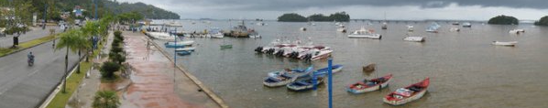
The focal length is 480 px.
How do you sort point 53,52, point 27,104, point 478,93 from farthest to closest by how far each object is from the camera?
1. point 53,52
2. point 478,93
3. point 27,104

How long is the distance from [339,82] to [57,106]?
28.0 metres

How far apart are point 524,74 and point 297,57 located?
96.0 ft

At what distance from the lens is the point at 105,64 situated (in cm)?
3793

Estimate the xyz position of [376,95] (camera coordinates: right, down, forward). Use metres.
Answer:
(8.35, 3.40, 39.23)

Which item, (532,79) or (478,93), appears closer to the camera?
(478,93)

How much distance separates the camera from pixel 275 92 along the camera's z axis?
39924 millimetres

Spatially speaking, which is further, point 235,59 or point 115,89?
point 235,59

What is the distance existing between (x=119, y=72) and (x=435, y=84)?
29.4 metres

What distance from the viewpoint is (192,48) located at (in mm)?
76570

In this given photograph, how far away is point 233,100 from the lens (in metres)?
36.5

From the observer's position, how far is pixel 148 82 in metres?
38.7

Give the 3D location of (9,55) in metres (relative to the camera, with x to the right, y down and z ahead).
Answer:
(-24.60, 0.11, 43.88)

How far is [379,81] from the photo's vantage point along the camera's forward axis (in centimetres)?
4201

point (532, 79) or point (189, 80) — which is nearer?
point (189, 80)

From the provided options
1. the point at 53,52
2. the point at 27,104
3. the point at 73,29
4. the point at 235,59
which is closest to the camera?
the point at 27,104

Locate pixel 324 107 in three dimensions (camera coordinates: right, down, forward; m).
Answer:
(3.65, 3.86, 34.55)

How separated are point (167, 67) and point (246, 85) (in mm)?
11839

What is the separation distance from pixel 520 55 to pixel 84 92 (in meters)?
72.4

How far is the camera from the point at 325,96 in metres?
38.8

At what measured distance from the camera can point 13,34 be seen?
70.8 metres

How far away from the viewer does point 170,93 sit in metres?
34.4

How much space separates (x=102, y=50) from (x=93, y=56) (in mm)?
12623
